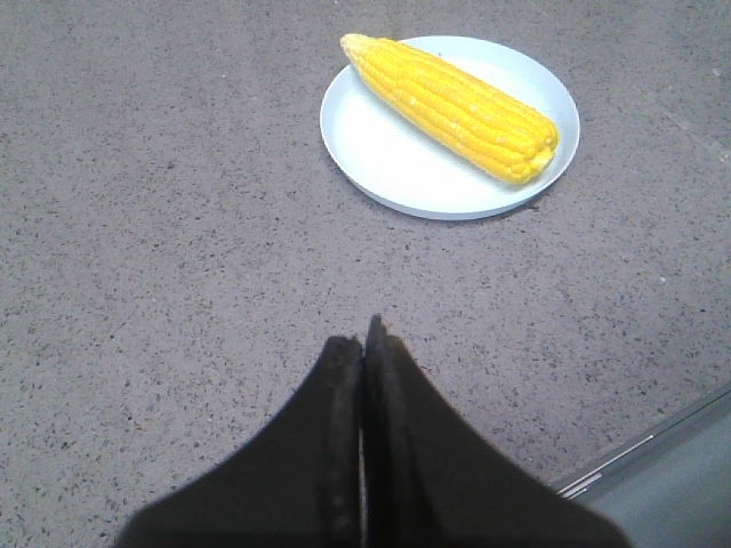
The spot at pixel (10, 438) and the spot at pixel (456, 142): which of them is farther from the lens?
The spot at pixel (456, 142).
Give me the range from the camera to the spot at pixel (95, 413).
Approx. 30.1 cm.
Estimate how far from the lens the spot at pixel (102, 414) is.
Approx. 30.0 cm.
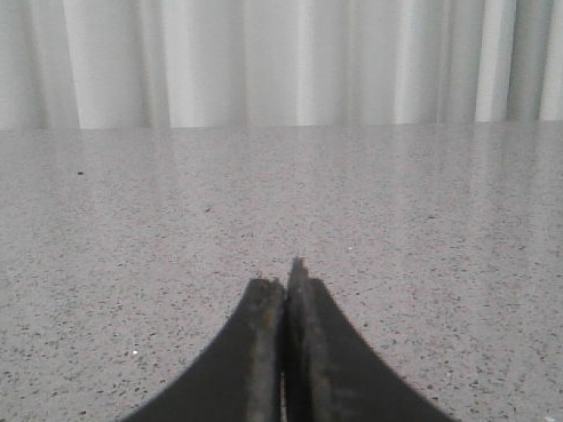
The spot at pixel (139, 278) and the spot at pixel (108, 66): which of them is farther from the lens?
The spot at pixel (108, 66).
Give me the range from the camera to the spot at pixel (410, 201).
Approx. 47.4 cm.
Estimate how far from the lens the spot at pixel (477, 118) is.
Approx. 75.5 cm.
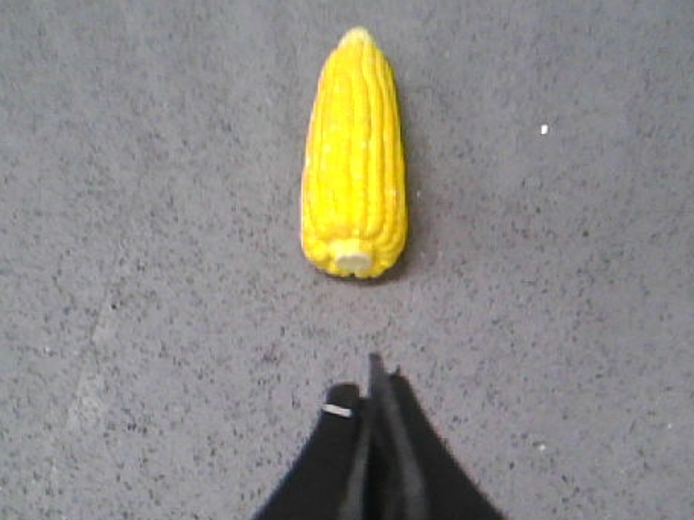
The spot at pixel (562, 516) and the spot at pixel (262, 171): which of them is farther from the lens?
The spot at pixel (262, 171).
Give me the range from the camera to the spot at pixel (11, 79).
Approx. 48.0 cm.
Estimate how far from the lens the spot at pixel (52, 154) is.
Approx. 43.4 cm.
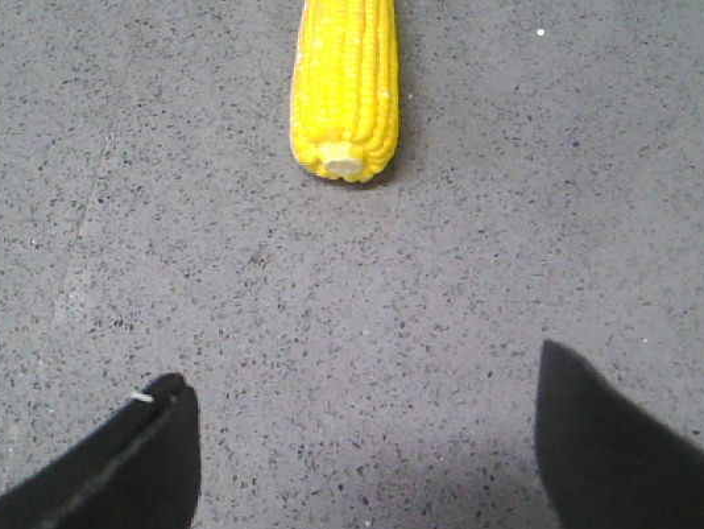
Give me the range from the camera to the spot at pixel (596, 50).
Approx. 35.7 cm.
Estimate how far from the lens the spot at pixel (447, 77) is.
Approx. 34.9 cm.
